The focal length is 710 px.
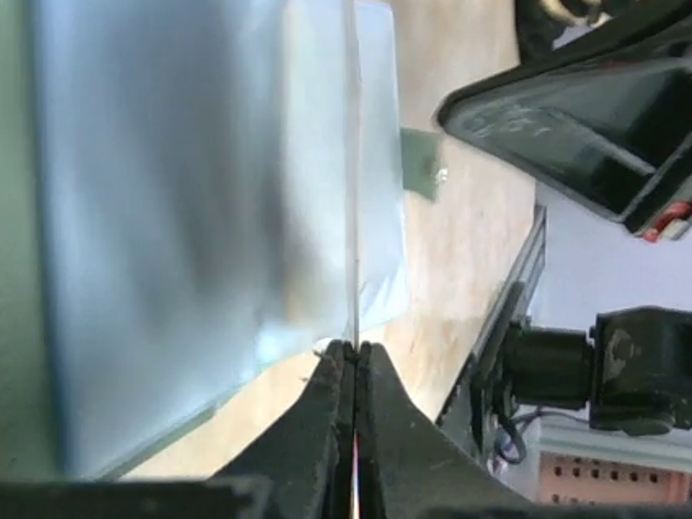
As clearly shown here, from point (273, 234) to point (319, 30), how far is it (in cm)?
6.2

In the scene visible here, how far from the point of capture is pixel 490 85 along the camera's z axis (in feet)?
0.807

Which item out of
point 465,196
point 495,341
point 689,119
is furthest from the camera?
point 495,341

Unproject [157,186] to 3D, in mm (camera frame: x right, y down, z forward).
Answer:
(-38, -15, 144)

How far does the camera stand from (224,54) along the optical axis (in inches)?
6.36

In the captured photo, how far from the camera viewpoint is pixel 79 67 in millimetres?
122

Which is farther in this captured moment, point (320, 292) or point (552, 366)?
point (552, 366)

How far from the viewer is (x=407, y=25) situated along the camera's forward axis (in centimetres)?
29.6

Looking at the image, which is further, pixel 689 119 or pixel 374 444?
pixel 689 119

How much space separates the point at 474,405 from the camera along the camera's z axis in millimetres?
466

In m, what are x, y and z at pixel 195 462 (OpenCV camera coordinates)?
(-0.036, 0.049, 0.168)

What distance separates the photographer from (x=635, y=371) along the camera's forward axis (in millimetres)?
482

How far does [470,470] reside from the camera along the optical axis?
8.0 centimetres

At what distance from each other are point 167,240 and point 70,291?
29 millimetres

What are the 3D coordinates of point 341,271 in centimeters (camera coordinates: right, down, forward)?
(-0.1, 0.4, 21.5)

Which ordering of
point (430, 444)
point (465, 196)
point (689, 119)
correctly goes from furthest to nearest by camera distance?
point (465, 196)
point (689, 119)
point (430, 444)

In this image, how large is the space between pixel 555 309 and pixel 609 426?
39.0 cm

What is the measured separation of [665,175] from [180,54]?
185mm

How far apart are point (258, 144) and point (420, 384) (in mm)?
210

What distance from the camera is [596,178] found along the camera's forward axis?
27.0 centimetres

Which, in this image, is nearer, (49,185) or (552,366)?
(49,185)

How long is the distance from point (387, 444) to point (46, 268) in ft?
0.220

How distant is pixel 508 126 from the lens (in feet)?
0.822
